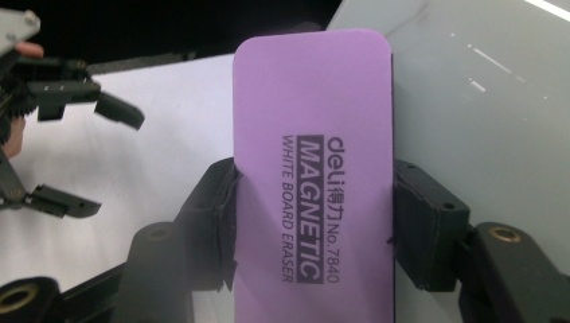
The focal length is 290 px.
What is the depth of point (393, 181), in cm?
8.1
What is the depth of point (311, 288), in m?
0.078
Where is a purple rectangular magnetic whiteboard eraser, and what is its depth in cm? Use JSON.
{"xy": [313, 77], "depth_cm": 8.1}
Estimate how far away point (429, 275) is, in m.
0.068
